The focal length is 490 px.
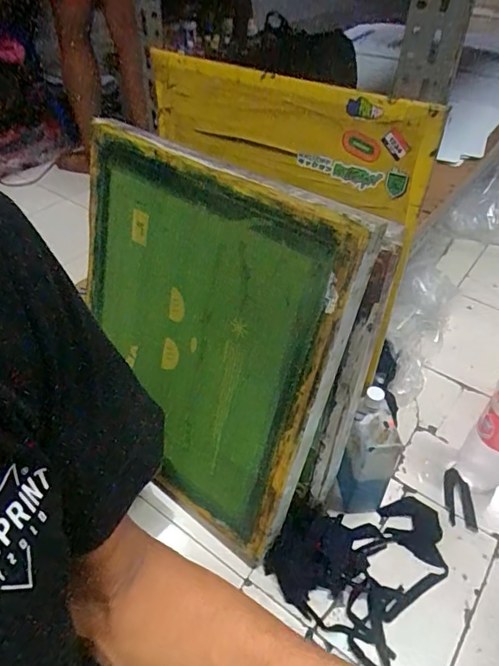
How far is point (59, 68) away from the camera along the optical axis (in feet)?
4.915

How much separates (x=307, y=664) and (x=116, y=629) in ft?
0.414

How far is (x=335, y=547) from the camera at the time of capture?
2.555ft

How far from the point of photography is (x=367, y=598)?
2.403 feet

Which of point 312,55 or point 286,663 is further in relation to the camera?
point 312,55

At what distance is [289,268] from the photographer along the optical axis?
565mm

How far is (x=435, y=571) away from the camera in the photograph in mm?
768

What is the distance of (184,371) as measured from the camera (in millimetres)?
742

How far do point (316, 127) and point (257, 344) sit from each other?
300 mm

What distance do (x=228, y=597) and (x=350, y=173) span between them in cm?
53.2

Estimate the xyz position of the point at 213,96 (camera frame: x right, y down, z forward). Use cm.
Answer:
(-5.1, -33.3, 69.5)

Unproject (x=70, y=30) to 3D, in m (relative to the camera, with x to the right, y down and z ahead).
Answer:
(-0.520, -0.877, 1.430)

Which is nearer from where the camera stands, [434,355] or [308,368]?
[308,368]

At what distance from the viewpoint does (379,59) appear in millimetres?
1358

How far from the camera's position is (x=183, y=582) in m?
0.344

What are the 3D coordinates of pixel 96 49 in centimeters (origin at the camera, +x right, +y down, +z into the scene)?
(-44.6, -82.5, 143.6)

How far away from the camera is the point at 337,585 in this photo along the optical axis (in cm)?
73.9

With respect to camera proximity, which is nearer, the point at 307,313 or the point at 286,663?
the point at 286,663

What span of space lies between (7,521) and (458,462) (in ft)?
2.805

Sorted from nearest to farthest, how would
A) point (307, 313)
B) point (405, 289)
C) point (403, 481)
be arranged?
point (307, 313) → point (403, 481) → point (405, 289)

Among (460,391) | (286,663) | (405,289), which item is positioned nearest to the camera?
(286,663)

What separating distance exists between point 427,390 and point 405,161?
1.855ft

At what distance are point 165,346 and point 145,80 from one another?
0.456 m
